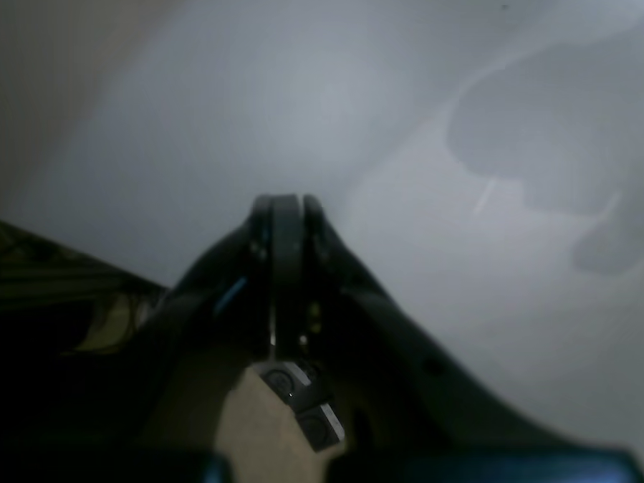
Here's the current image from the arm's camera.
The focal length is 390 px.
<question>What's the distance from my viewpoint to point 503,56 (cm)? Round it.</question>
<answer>approximately 18 cm</answer>
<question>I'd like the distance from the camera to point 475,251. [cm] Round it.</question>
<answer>approximately 17 cm</answer>
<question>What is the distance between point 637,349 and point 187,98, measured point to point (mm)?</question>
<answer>approximately 227 mm</answer>
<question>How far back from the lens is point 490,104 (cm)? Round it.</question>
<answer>approximately 17 cm</answer>
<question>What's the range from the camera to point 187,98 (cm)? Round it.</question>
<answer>approximately 20 cm</answer>
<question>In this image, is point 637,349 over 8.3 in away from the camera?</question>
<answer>no</answer>
